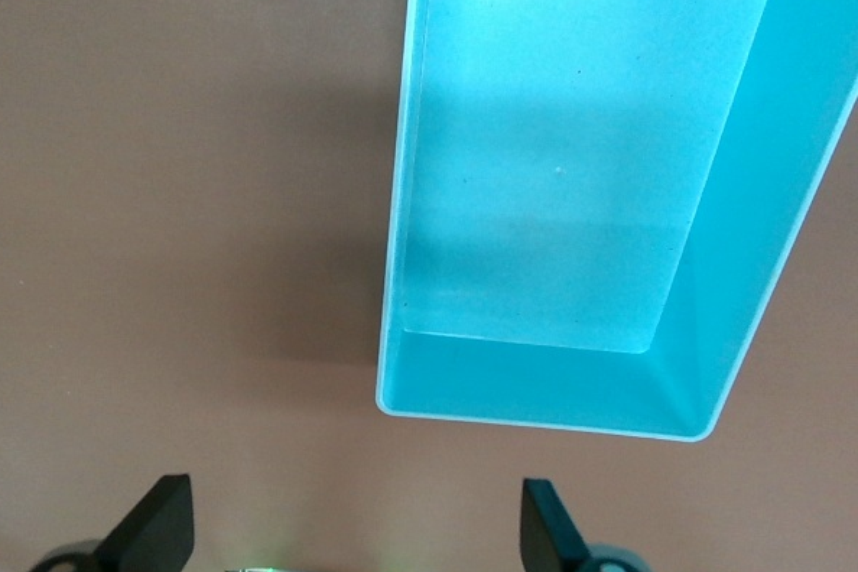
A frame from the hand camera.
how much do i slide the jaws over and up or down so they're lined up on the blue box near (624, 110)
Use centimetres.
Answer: Roughly 17.3 cm right and 15.9 cm up.
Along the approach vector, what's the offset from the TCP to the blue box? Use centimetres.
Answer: Looks like 24.8 cm.
